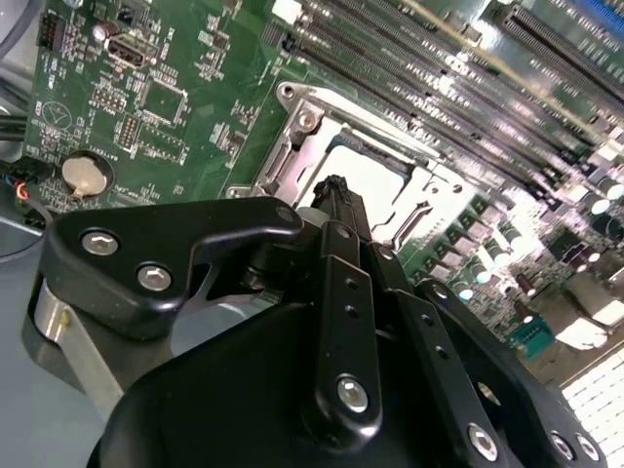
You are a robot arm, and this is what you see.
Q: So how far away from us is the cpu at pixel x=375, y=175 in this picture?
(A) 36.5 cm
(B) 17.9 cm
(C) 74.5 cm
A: B
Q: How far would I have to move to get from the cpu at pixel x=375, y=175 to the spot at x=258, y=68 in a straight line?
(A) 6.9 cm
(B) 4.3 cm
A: A
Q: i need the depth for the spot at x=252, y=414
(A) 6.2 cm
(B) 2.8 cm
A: A
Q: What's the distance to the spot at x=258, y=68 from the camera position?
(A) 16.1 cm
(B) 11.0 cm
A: A
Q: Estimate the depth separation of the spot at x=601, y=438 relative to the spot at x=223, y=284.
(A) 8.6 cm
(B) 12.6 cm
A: A
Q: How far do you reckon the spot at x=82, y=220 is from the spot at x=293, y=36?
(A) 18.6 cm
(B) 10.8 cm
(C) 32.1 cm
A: B
